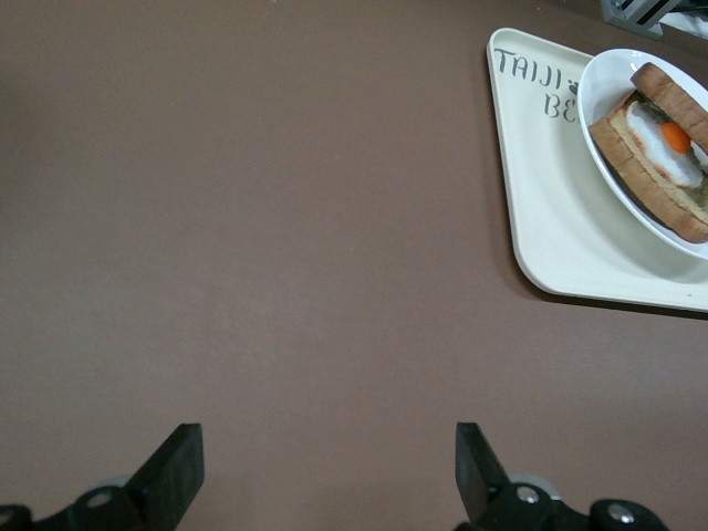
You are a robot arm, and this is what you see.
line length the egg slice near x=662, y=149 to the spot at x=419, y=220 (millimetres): 231
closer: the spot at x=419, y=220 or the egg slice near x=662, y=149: spot at x=419, y=220
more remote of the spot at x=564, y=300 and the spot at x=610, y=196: spot at x=610, y=196
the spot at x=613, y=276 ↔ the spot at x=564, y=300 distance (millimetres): 58
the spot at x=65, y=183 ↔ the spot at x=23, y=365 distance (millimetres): 101
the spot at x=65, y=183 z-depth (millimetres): 238
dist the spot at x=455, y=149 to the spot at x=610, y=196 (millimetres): 158
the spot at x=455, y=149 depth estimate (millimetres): 344
